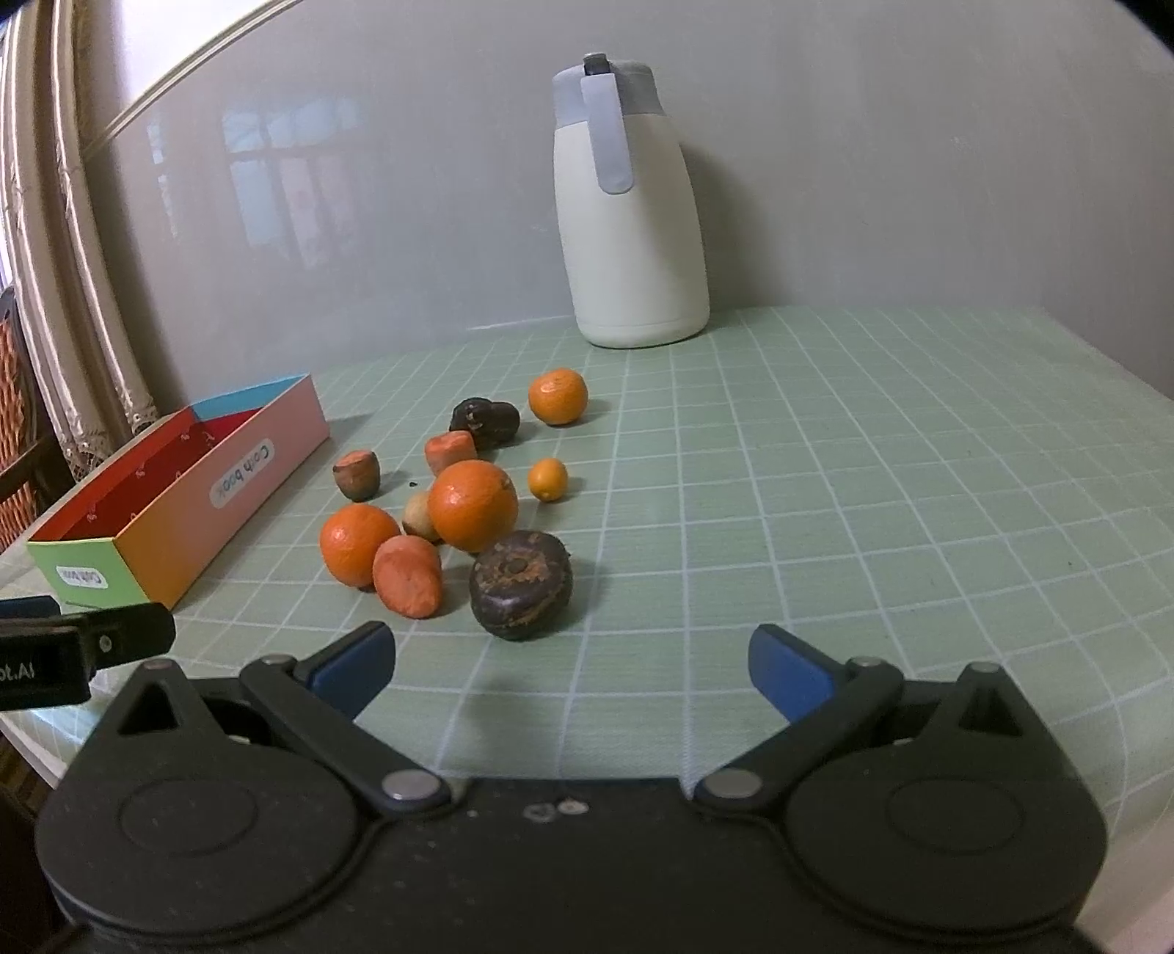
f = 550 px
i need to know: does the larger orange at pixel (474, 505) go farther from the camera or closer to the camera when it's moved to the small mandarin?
Farther
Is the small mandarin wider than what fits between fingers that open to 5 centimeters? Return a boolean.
False
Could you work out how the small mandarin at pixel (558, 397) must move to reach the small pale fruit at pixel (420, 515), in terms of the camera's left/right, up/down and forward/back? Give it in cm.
Left 6.3 centimeters, down 7.1 centimeters and back 8.4 centimeters
